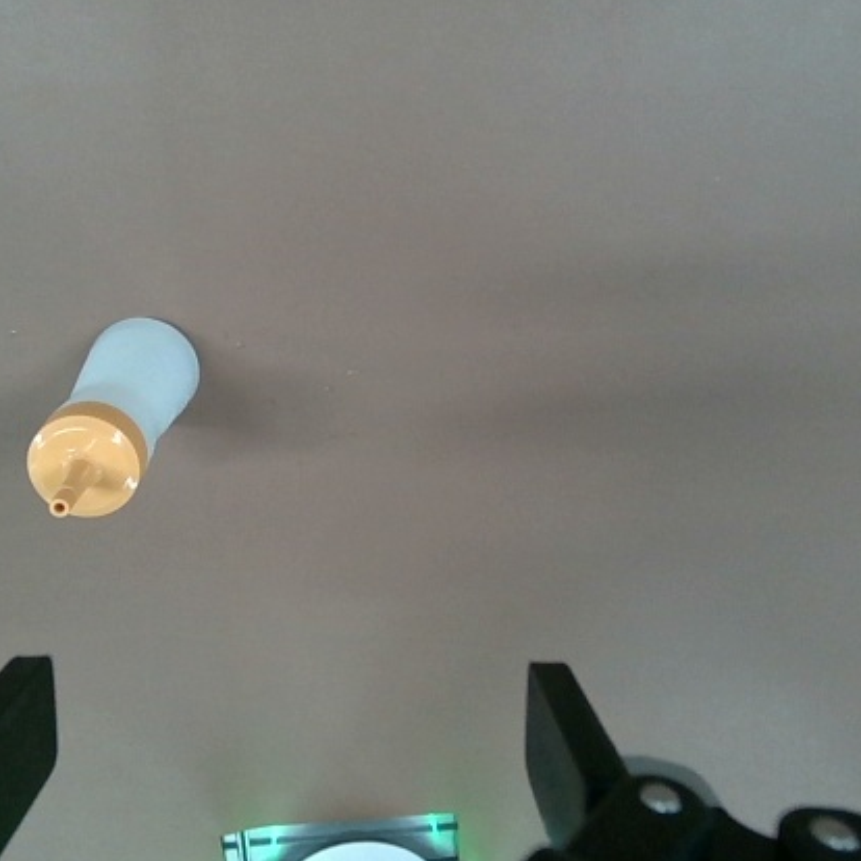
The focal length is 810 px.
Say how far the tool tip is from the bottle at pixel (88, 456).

0.239 meters

